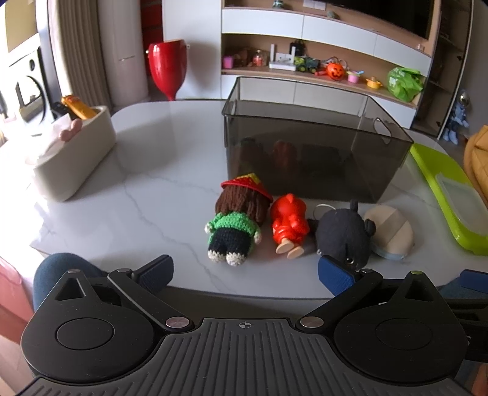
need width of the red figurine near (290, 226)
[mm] 47 millimeters.
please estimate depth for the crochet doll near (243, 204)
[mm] 289 millimeters.
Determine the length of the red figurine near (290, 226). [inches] 3.4 inches.
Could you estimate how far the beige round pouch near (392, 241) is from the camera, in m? 0.275 meters.
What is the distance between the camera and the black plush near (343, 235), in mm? 250 millimeters.
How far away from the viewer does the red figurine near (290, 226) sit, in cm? 28.3 centimeters.
